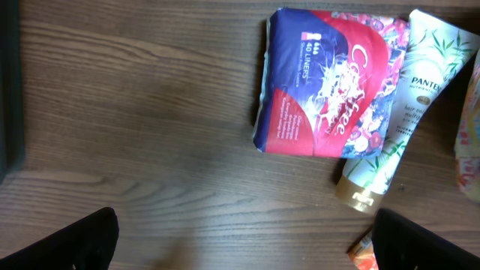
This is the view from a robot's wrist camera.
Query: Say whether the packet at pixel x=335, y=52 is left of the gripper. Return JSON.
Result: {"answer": false}
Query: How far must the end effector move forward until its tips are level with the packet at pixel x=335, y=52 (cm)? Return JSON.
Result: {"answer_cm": 14.8}
